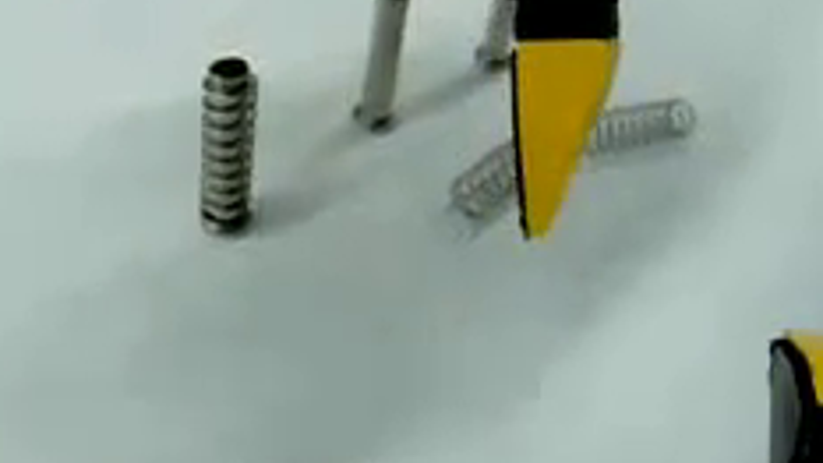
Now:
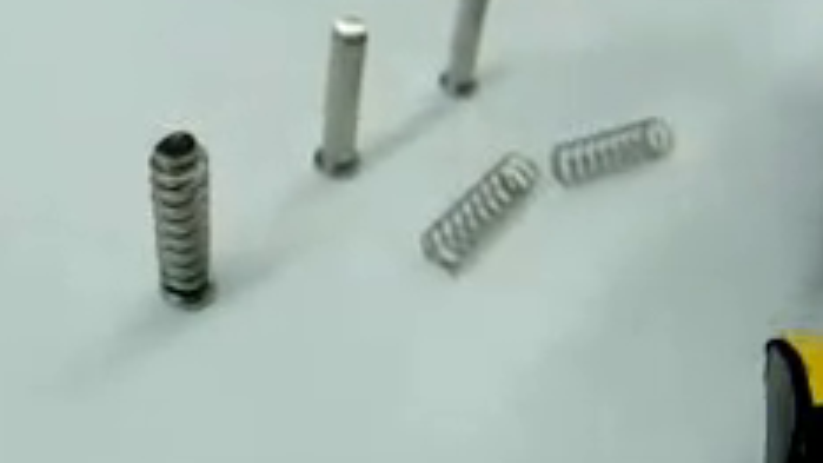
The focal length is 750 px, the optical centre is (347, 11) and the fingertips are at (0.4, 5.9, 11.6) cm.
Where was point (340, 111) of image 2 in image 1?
[381, 67]
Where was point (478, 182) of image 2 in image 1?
[508, 142]
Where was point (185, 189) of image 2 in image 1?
[235, 111]
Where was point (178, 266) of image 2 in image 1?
[220, 192]
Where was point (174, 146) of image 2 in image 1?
[227, 68]
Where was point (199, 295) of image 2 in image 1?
[238, 225]
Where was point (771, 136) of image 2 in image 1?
[791, 127]
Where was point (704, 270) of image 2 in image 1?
[721, 242]
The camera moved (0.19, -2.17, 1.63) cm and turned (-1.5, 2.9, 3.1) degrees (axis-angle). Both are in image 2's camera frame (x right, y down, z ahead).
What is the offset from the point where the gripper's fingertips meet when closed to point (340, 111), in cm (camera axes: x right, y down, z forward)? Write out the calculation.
Same point in image 1: (381, 67)
Lens distortion: small
With the camera's turn undone = (381, 67) rotated by (1.5, -2.9, -3.1) degrees = (345, 46)
Parallax in y = 46 - 111 = -65 px
Pixels from centre = 46 - 11 = 35 px
Depth = (focal length * move down - pixels from centre * move ahead) / parallax = (750 * (-2.17) - 35 * 1.63) / (-65) = (-1627.5 - 57.05) / (-65) = -1684.55 / (-65) = 25.9 cm
Right of the camera = (x - centre x) * depth / focal length = (340 - 347) * 25.9 / 750 = -0.2 cm
Down from the camera = (y - centre y) * depth / focal length = (111 - 11) * 25.9 / 750 = 3.5 cm
Offset = (right, down, depth) - fingertips = (-0.2, 3.5, 25.9) - (0.4, 5.9, 11.6) = (-0.6, -2.4, 14.3) cm
Between the fingers? no
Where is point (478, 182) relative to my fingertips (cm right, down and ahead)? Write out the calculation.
Same point in image 1: (508, 142)
Lens distortion: small
With the camera's turn undone = (508, 142) rotated by (1.5, -2.9, -3.1) degrees = (474, 113)
Parallax in y = 113 - 182 = -69 px
Pixels from centre = 113 - 11 = 102 px
Depth = (focal length * move down - pixels from centre * move ahead) / parallax = (750 * (-2.17) - 102 * 1.63) / (-69) = (-1627.5 - 166.26) / (-69) = -1793.76 / (-69) = 26.0 cm
Right of the camera ≈ 4.7 cm
Down from the camera ≈ 6.1 cm
Offset = (right, down, depth) - fingertips = (4.7, 6.1, 26.0) - (0.4, 5.9, 11.6) = (4.3, 0.2, 14.4) cm
Between the fingers? no
